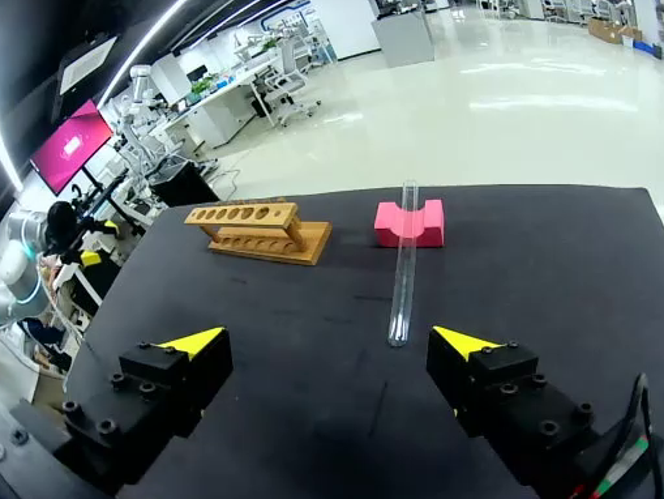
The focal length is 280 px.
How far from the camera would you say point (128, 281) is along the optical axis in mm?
579

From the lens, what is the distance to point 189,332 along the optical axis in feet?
1.25

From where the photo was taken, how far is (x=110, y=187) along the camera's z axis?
140.7cm

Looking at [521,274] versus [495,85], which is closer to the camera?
[521,274]

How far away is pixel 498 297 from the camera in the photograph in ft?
0.80

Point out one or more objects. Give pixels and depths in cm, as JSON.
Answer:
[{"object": "tube", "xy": [403, 271], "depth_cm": 30.8}]

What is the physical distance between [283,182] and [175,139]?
246.9 centimetres

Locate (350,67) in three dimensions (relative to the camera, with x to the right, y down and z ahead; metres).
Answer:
(0.290, -2.975, 3.805)

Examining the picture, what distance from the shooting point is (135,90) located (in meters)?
1.88

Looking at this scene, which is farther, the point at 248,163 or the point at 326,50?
the point at 326,50

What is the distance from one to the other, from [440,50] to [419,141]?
254.8cm

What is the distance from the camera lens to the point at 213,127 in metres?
3.30

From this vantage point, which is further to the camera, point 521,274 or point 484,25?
point 484,25

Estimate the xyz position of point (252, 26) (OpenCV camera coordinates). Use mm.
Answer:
(-1901, -5155, 4679)

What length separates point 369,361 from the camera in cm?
26.1

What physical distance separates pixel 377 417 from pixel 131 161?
345.8 cm

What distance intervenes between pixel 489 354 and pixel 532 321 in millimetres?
207

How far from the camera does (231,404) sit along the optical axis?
0.922 feet
